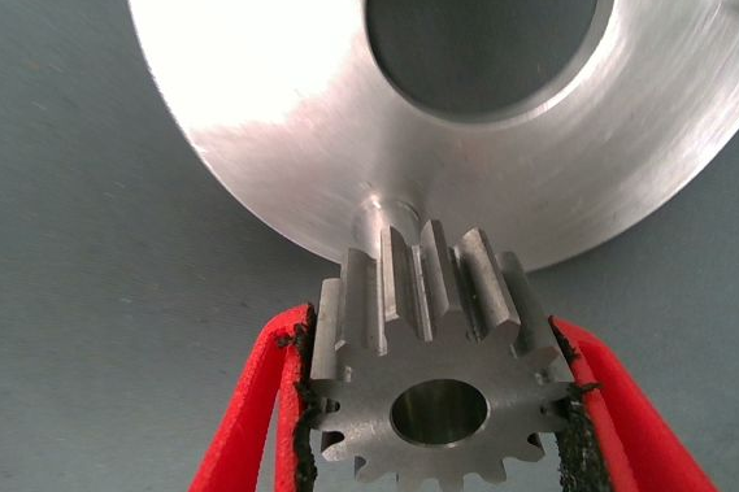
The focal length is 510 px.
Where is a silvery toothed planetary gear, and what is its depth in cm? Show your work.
Pixel: (439, 369)
Edges: (311, 372), (556, 344)
Apparent span = √((556 − 311)² + (372 − 344)²) = 247 px
Physical span ≈ 3.7 cm
Depth = focal length × physical span ÷ apparent span = 510 × 3.7 ÷ 247 = 7.6 cm
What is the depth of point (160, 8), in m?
0.092
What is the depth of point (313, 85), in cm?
10.2
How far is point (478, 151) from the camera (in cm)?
11.2
